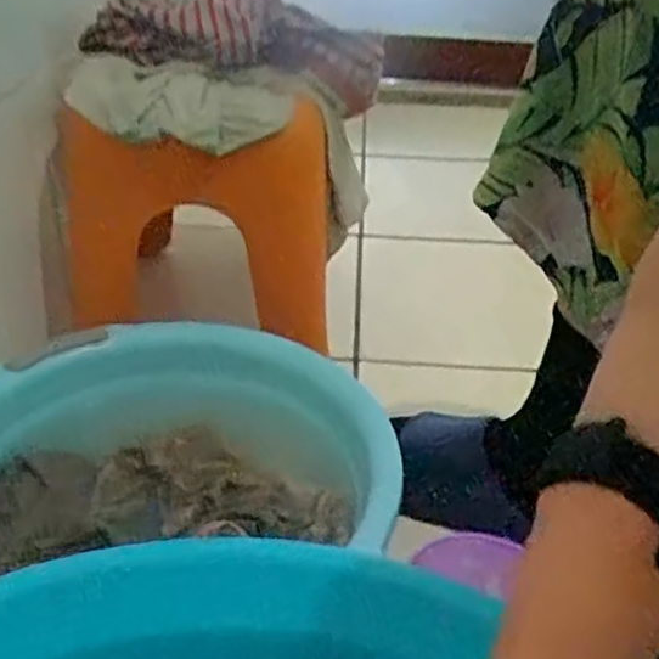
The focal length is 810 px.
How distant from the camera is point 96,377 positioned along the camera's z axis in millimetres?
652

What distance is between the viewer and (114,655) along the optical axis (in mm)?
402

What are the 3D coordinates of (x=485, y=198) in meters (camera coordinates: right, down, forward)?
(0.107, -0.089, 0.550)

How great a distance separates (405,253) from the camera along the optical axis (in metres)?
1.05

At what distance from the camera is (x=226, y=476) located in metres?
0.60

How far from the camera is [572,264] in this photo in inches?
21.69

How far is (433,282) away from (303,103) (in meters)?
0.43

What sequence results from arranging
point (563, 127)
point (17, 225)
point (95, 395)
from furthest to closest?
point (17, 225) > point (95, 395) > point (563, 127)

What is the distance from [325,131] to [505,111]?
3.228ft

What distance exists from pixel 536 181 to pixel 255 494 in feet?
0.97

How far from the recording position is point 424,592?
1.374 feet

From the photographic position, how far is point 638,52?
0.45 metres

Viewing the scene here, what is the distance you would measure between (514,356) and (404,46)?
58.1 centimetres

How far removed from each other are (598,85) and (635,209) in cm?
8.0

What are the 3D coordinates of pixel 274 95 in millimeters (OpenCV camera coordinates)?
(-46, -194, 667)

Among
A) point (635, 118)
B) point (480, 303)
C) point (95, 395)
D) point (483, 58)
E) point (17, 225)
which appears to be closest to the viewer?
point (635, 118)

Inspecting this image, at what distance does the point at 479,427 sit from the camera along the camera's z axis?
678mm

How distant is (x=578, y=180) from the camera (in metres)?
0.52

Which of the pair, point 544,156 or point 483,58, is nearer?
point 544,156

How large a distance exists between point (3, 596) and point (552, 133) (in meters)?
0.41

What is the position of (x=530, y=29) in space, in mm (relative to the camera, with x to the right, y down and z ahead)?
(382, -569, 1527)

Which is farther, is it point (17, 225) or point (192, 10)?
point (17, 225)

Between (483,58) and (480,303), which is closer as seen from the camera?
(480,303)
